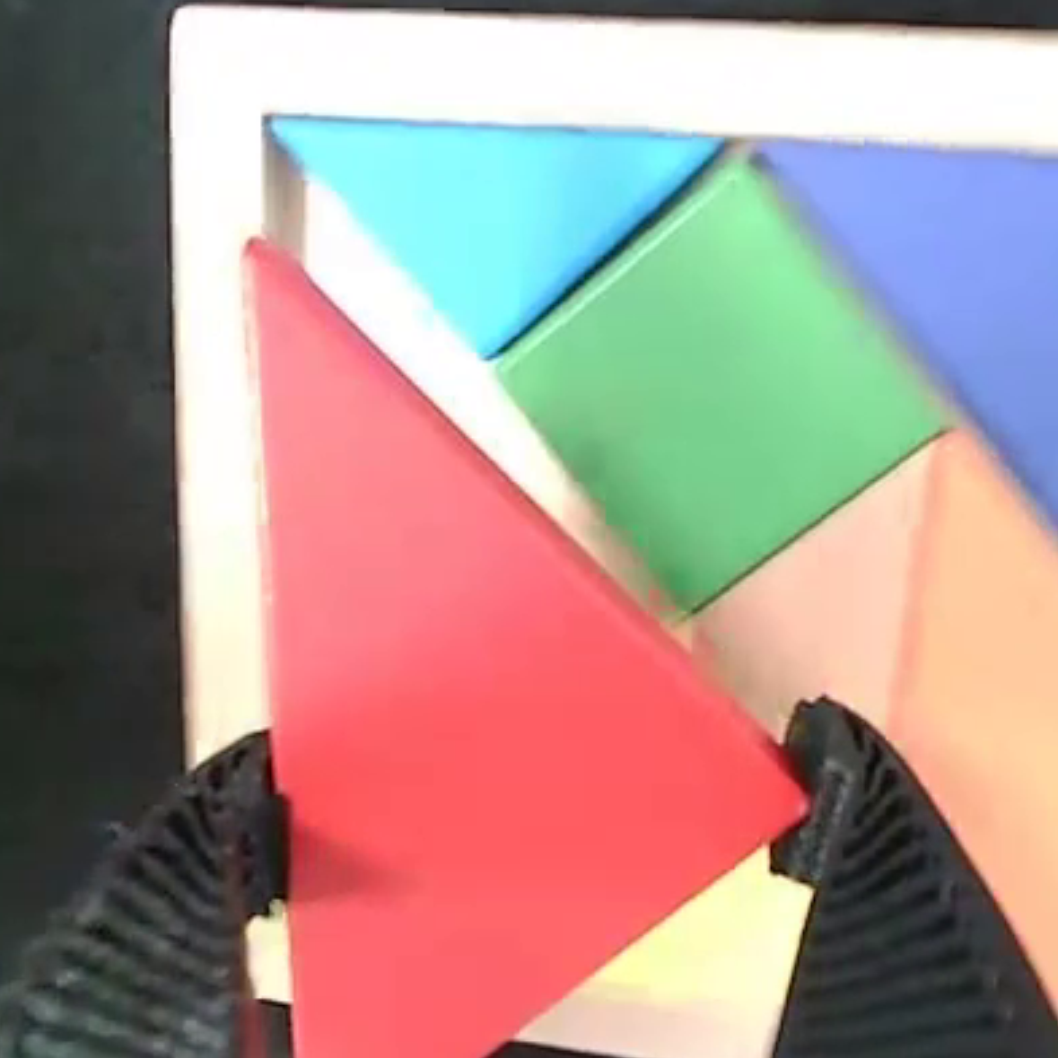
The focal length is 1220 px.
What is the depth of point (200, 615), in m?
0.156
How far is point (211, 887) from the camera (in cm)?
10.2
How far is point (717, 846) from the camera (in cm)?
12.1
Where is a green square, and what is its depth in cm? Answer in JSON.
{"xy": [728, 380], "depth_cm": 13.5}
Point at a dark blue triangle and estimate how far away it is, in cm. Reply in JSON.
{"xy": [1045, 313], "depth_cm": 13.2}
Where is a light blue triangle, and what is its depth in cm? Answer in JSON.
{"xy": [499, 208], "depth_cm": 13.5}
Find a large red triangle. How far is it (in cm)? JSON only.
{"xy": [453, 773], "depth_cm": 12.3}
